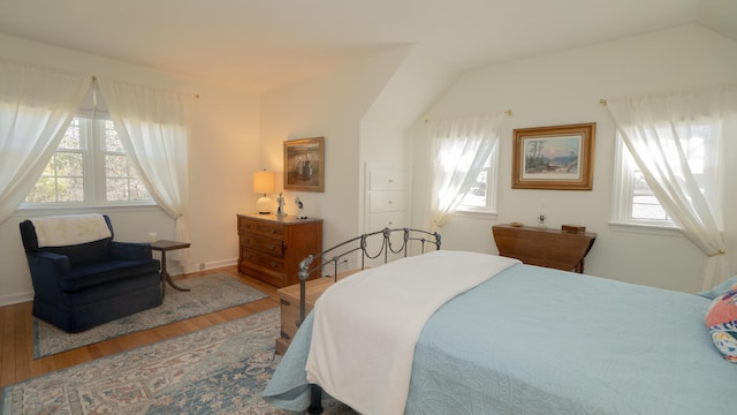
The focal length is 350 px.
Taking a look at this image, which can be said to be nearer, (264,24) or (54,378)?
(54,378)

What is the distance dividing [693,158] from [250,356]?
4053 millimetres

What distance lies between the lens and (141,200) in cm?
444

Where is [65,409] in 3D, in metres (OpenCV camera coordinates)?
(-1.74, 1.16, 1.99)

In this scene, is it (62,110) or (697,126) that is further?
(62,110)

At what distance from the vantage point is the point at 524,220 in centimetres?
397

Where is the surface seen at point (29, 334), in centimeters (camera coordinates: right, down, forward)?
(-283, 106, 290)

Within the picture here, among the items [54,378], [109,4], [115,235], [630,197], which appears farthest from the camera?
[115,235]

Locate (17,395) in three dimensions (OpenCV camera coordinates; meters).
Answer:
(-2.12, 1.14, 2.09)

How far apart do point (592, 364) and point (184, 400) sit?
2166 mm

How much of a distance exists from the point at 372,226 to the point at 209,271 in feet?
8.03

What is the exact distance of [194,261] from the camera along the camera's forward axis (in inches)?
192

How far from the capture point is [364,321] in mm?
1559

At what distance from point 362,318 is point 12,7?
3.87 m

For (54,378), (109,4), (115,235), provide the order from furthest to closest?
(115,235) → (109,4) → (54,378)

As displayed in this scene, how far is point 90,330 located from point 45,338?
29cm

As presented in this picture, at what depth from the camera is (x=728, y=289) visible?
1.67 meters

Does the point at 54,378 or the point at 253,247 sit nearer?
the point at 54,378

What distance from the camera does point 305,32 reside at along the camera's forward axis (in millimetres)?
3252

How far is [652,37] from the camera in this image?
318cm

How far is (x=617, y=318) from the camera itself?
5.19 feet

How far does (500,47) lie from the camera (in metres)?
3.59

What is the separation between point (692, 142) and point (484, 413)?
129 inches
